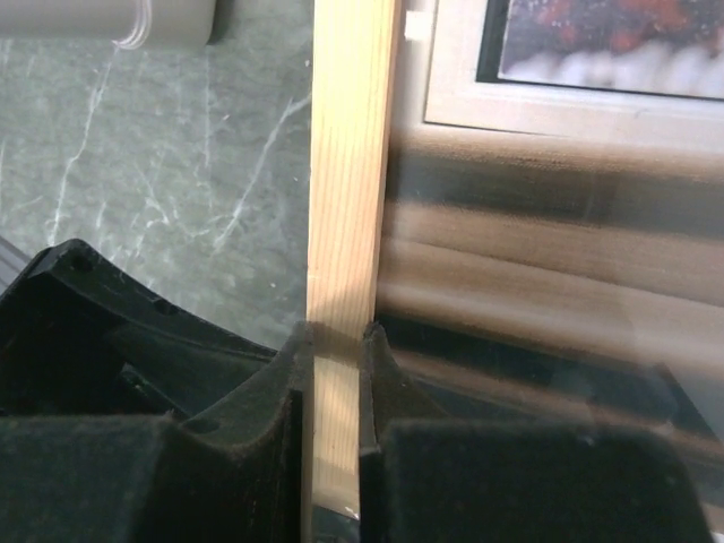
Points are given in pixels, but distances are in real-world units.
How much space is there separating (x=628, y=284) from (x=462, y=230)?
2.15 inches

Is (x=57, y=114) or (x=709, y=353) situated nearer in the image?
(x=709, y=353)

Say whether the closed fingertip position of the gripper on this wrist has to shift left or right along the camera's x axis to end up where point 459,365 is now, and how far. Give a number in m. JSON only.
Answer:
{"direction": "right", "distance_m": 0.041}

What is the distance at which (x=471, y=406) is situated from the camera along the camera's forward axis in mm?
182

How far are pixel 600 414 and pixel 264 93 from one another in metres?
0.211

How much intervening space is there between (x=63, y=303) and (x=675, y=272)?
203 mm

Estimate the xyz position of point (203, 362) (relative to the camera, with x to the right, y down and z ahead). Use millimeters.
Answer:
(-59, 34, 183)

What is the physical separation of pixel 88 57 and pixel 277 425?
33.3 cm

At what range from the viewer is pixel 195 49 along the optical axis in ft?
0.822

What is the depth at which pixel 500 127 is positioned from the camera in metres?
0.150

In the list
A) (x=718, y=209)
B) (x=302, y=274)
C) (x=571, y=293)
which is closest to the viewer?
(x=718, y=209)

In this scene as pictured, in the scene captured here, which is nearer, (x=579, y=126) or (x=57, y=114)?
(x=579, y=126)

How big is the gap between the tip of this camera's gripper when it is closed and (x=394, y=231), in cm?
3.8

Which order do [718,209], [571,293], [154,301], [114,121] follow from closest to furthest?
[718,209] → [571,293] → [154,301] → [114,121]

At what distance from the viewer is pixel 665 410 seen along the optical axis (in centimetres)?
16.1

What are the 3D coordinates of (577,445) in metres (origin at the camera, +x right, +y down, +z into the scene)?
(0.015, 0.012, 0.033)

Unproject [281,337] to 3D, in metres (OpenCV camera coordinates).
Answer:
(-0.050, 0.041, 0.304)

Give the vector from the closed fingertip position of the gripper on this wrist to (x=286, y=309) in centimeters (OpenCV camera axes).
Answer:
(-3.9, 0.5, 14.4)

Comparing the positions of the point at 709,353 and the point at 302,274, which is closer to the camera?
the point at 709,353

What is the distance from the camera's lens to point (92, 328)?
179 millimetres

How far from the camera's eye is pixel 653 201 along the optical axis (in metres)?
0.145

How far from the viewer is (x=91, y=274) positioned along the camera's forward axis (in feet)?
0.587

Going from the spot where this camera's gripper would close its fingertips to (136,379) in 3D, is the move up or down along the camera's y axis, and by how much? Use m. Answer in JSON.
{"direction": "down", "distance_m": 0.024}

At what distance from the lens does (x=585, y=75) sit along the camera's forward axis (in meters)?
0.142

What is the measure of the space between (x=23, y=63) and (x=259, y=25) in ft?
0.745

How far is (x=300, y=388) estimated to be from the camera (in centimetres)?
9.2

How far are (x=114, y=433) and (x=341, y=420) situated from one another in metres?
0.138
